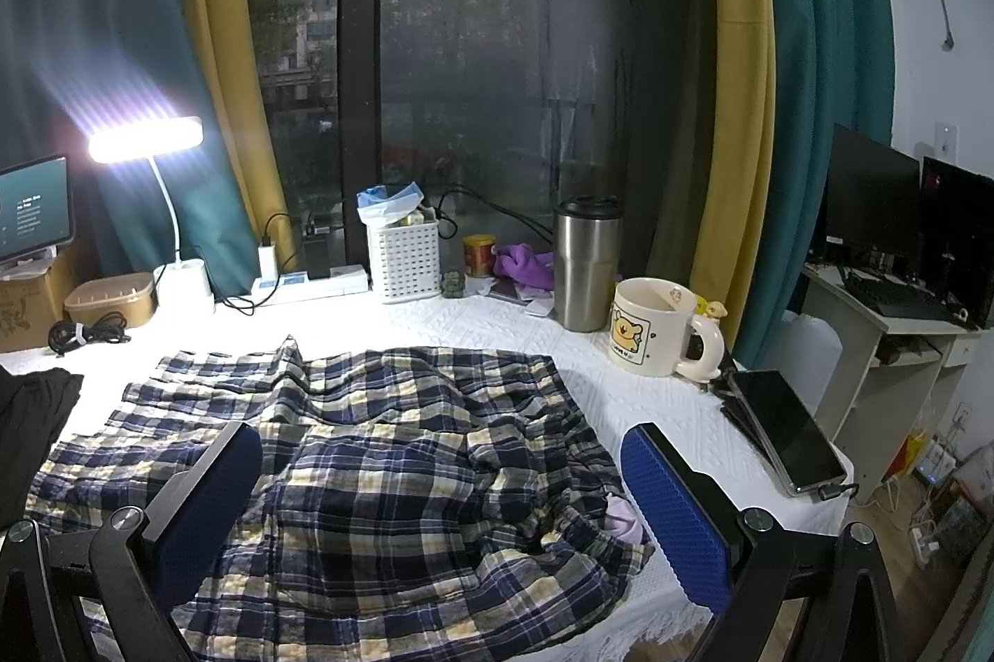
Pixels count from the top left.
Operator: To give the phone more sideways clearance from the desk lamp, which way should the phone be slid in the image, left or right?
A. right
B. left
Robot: A. right
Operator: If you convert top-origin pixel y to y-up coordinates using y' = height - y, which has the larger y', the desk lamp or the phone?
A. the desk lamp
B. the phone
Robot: A. the desk lamp
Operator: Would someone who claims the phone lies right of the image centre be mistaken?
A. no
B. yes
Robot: A. no
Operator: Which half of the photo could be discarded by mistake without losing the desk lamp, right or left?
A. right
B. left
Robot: A. right
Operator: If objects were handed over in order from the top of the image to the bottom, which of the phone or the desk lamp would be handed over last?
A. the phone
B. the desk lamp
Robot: A. the phone
